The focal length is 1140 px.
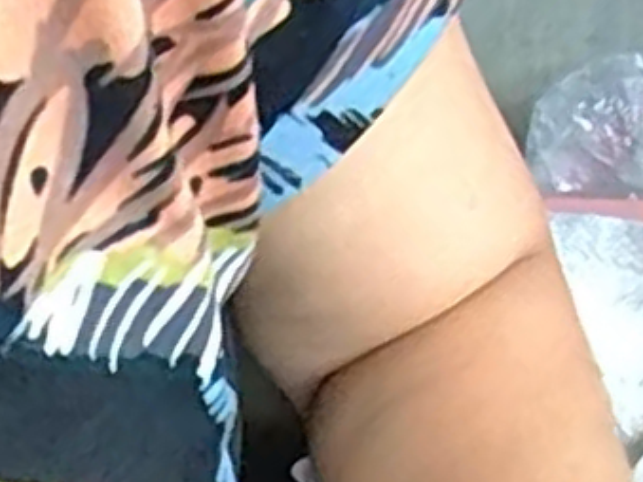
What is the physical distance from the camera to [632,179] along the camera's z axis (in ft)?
1.506

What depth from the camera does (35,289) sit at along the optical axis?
0.667ft

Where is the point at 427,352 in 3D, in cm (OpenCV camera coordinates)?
(2.6, 2.7, 27.7)

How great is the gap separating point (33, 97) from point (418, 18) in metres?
0.074

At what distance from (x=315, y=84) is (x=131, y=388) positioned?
0.222 ft

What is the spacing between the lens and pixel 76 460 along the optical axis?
21.6cm

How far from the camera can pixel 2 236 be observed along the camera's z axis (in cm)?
19.6

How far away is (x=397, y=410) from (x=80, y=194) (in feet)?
0.330

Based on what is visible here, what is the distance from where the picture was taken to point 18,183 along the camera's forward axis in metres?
0.197

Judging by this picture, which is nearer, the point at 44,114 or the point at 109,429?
the point at 44,114

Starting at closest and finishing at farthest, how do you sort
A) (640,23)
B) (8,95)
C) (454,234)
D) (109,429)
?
(8,95)
(109,429)
(454,234)
(640,23)

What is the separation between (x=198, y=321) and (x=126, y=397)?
0.020 metres

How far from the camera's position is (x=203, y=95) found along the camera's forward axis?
212mm

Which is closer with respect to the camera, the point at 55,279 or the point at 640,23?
the point at 55,279

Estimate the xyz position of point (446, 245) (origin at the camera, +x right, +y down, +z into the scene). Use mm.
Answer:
(30, 1, 268)

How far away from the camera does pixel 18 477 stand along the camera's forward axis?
0.210m

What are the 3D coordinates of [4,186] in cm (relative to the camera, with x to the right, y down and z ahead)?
(-5.1, -0.9, 19.5)

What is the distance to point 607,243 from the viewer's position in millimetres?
389

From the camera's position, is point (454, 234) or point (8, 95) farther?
point (454, 234)

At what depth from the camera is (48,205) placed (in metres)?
0.202

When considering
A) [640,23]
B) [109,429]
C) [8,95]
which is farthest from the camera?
[640,23]

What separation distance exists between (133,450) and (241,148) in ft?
0.202

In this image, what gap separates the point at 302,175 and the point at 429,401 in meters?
0.064
